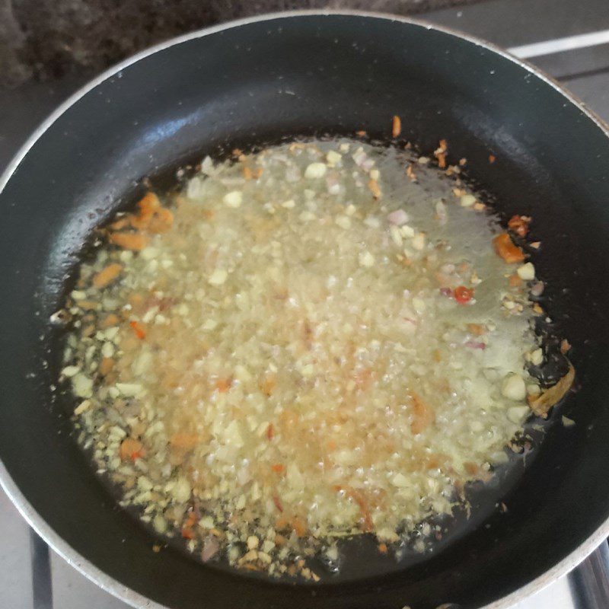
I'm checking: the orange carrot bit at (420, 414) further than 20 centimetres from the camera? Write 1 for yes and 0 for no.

1

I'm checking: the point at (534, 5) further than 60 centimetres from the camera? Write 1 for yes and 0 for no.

0

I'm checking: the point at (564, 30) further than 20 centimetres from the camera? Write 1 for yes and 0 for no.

1

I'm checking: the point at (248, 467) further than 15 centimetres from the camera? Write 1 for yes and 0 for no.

1

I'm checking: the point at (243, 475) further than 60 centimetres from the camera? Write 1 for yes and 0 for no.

0

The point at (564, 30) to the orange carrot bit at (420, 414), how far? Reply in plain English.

Going straight from the point at (564, 30) to the orange carrot bit at (420, 414) covers 17.6 centimetres.

